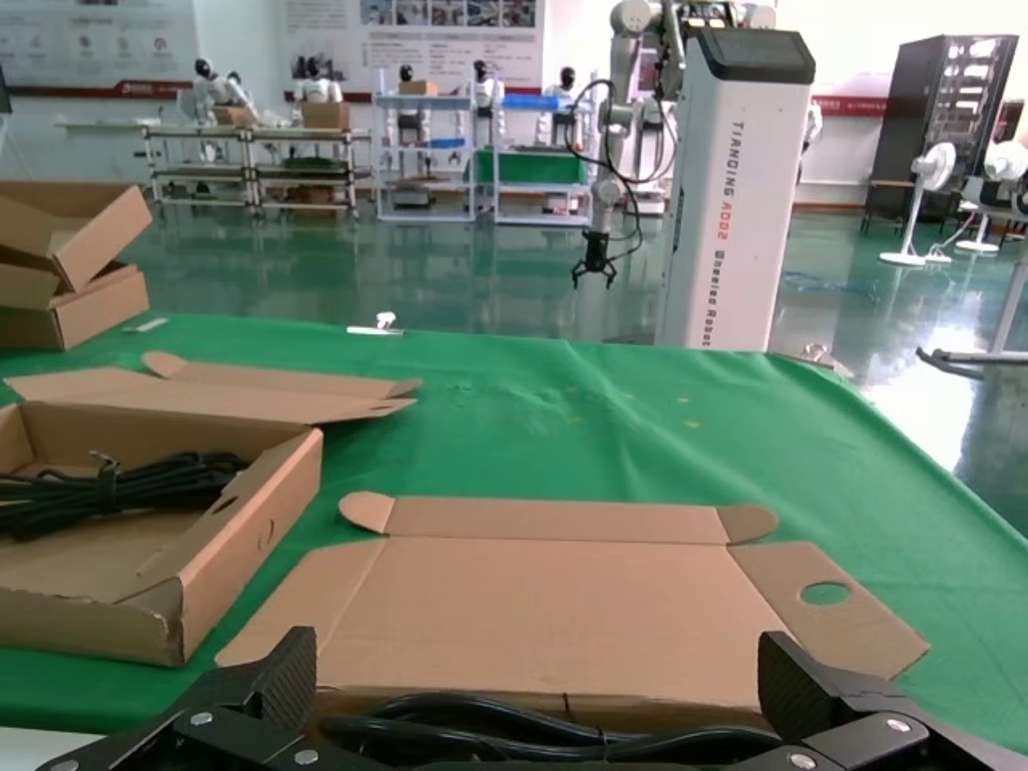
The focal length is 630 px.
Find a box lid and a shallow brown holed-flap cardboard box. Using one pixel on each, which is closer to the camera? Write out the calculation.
Box lid: pixel (180, 386), depth ≈ 53.4 cm
Shallow brown holed-flap cardboard box: pixel (612, 614), depth ≈ 31.9 cm
Comparison: 31.9 < 53.4
Closer: shallow brown holed-flap cardboard box
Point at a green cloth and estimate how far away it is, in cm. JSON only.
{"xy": [519, 418], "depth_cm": 57.9}
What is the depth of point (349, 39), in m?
4.391
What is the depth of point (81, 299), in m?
0.677
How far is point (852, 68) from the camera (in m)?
4.470
